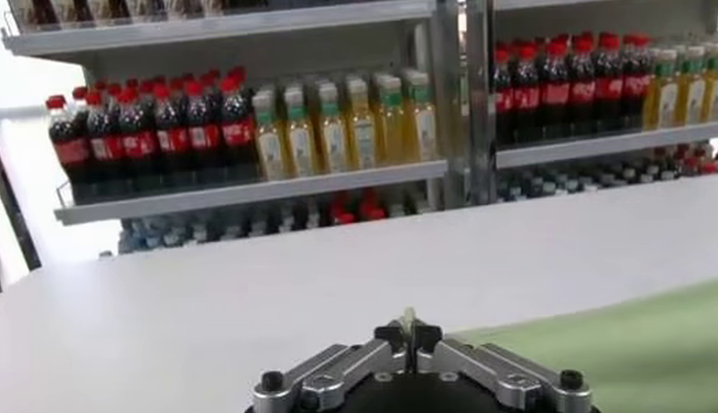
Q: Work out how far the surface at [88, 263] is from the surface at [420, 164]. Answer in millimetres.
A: 717
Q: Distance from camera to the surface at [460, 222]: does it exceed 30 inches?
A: no
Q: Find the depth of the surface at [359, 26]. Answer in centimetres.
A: 129.2
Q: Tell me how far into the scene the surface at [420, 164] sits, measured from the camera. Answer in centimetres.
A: 105.1
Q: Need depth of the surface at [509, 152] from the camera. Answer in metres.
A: 1.061
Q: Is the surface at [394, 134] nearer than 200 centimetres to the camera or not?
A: yes
